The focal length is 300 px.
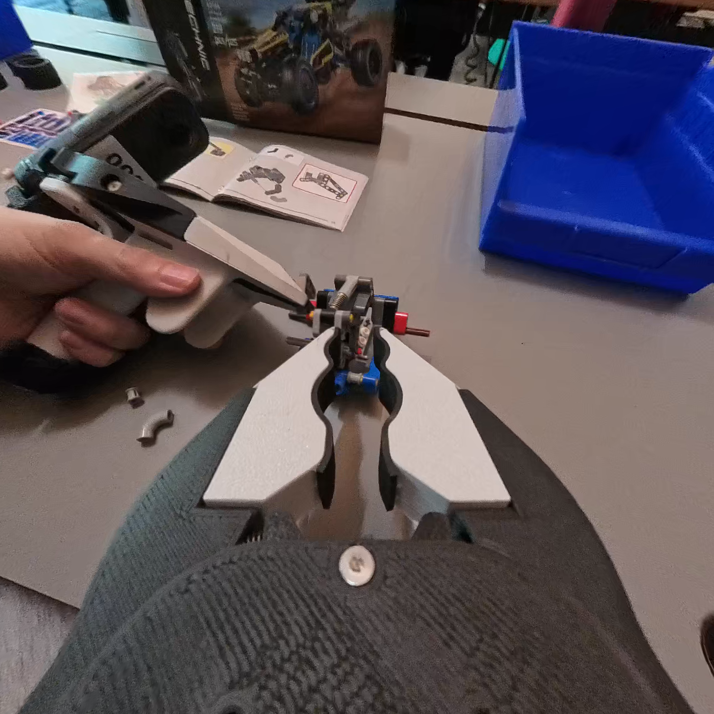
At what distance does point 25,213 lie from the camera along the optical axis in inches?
5.24

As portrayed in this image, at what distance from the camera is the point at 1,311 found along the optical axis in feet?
0.481

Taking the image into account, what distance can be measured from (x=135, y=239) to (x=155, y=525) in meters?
0.159

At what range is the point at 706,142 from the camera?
291 mm

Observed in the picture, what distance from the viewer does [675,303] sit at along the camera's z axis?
0.843 feet

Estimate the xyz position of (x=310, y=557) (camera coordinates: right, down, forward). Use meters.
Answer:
(-0.008, 0.034, 0.051)

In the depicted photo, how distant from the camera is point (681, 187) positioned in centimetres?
30.4

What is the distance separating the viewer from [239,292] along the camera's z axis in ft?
0.597

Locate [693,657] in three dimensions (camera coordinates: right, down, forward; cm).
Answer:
(15.0, 13.4, 13.3)

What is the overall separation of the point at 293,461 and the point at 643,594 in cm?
19.3

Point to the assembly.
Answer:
[355, 309]

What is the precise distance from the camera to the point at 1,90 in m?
0.399

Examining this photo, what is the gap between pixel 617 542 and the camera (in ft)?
0.513

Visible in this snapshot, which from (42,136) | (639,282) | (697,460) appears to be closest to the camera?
(697,460)

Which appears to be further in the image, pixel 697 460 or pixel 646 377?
pixel 646 377

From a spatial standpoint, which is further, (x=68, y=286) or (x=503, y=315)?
(x=503, y=315)

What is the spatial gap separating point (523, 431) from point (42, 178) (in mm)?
315

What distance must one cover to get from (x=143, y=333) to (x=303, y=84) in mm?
340
